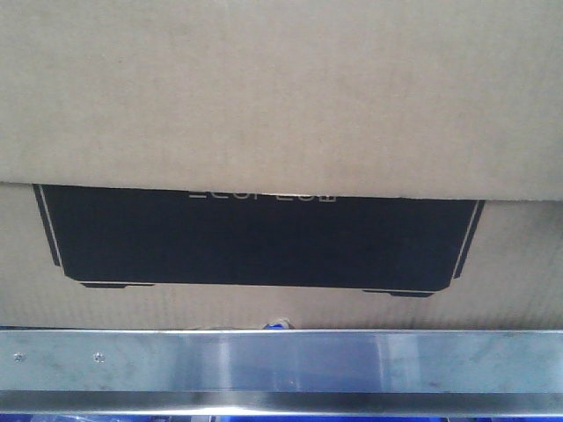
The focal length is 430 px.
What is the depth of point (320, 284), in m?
0.279
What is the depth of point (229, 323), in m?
0.295
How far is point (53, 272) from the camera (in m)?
0.271
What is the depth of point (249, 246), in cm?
26.3
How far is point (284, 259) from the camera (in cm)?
26.9
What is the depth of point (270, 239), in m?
0.261
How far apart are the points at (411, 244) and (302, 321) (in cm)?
9.1
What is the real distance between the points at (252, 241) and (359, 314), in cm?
9.2
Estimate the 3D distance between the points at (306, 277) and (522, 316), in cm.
15.3
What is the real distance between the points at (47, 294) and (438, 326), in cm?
26.1
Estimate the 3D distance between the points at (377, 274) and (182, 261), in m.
0.123
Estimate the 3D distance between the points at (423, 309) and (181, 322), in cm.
16.4
